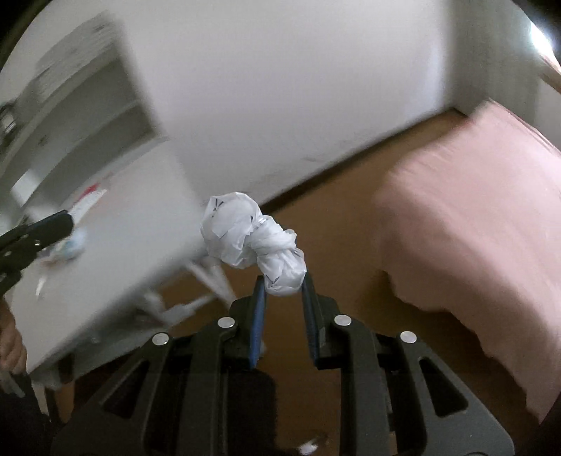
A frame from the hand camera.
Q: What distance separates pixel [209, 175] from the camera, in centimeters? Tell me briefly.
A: Roughly 83.0 cm.
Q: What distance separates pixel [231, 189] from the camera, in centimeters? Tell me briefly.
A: Roughly 92.8 cm.
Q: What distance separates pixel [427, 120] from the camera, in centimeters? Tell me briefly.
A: Roughly 152.3 cm.
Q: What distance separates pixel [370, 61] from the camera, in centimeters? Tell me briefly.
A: Roughly 83.9 cm.
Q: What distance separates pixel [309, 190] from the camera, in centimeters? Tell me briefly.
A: Roughly 119.6 cm.
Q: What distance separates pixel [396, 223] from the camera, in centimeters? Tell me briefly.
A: Roughly 48.9 cm.
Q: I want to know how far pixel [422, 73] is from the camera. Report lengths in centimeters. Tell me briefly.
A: Roughly 107.9 cm from the viewpoint.
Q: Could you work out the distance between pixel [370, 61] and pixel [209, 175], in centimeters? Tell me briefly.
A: Close to 104.2 cm.
